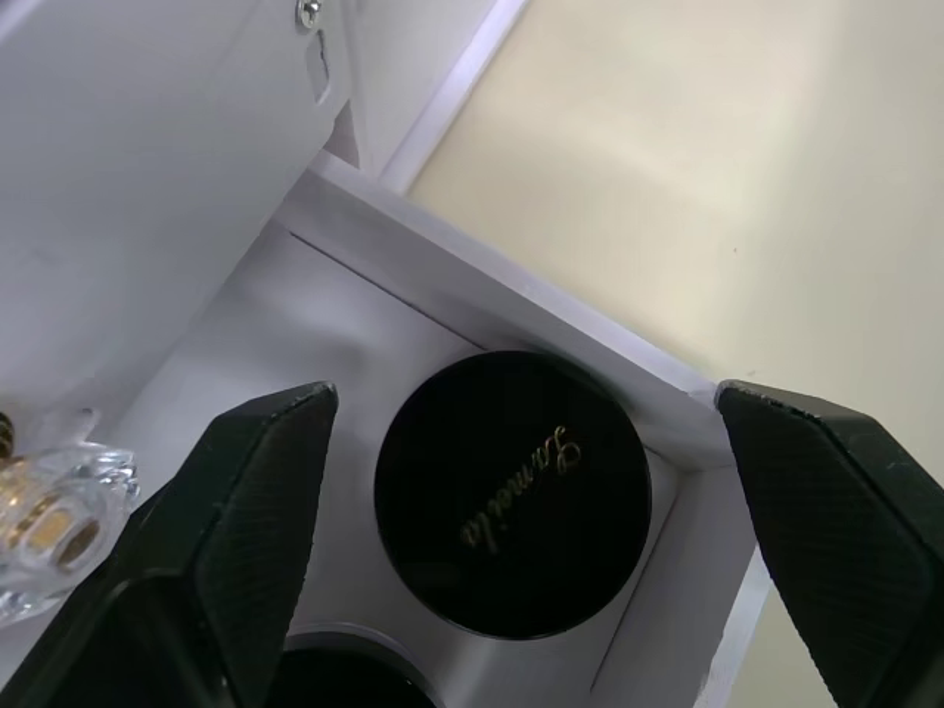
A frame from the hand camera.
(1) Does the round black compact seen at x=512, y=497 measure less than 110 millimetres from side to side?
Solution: Yes
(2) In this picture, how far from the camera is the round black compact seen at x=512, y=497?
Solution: Somewhere near 106 millimetres.
